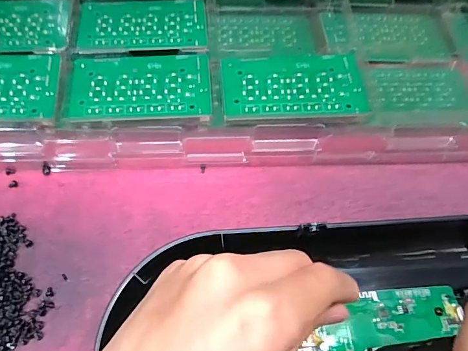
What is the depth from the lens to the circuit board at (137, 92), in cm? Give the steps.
Edges: (69, 90), (210, 85)
True span parallel to the image plane ≈ 10.8 cm
Span in the image = √((210 − 69)² + (90 − 85)²) = 141 px
Focal length ≈ 380 px
Depth = focal length × true span ÷ span in the image = 380 × 10.8 ÷ 141 = 29.1 cm
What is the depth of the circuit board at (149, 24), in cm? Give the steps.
Edges: (77, 28), (205, 23)
True span parallel to the image plane ≈ 10.9 cm
Span in the image = √((205 − 77)² + (28 − 23)²) = 128 px
Depth = focal length × true span ÷ span in the image = 380 × 10.9 ÷ 128 = 32.4 cm
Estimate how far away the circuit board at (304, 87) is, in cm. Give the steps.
Edges: (222, 90), (365, 86)
True span parallel to the image plane ≈ 11.1 cm
Span in the image = √((365 − 222)² + (90 − 86)²) = 143 px
Depth = focal length × true span ÷ span in the image = 380 × 11.1 ÷ 143 = 29.5 cm
